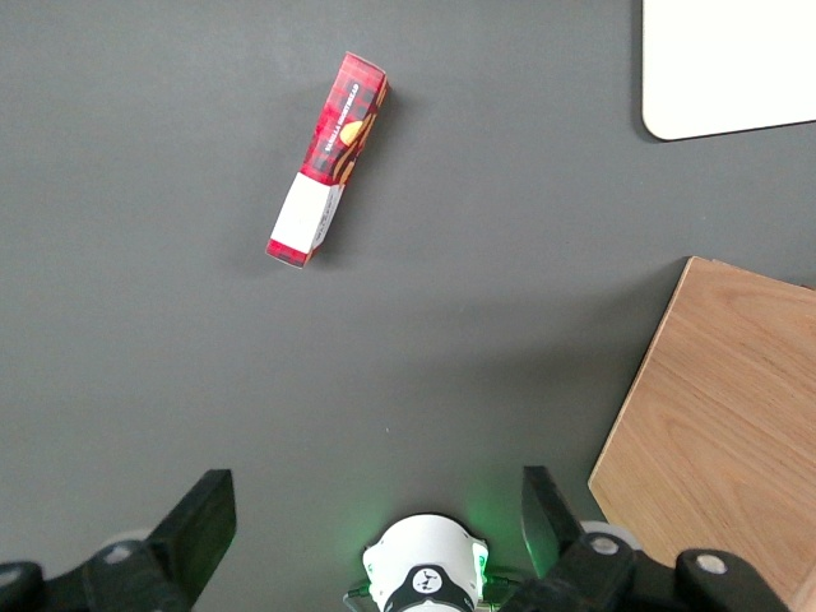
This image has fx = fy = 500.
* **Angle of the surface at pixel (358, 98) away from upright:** 90 deg
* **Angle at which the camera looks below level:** 74 deg
